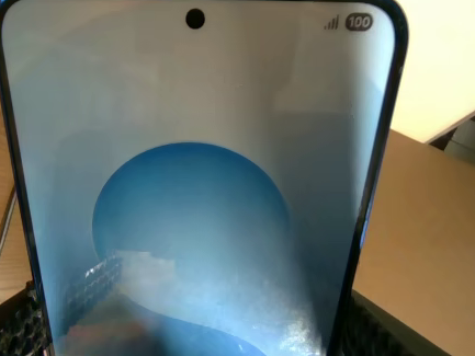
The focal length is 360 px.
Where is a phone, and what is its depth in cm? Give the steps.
Location: (198, 99)
Edge pixels: (15, 183), (374, 183)
Apparent size = 374 - 15 = 359 px
Physical size: about 7.5 cm
Depth = focal length * physical size / apparent size = 360 * 7.5 / 359 = 7.5 cm
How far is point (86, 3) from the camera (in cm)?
6.3
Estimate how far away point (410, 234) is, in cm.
71.7
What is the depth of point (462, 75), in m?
0.504
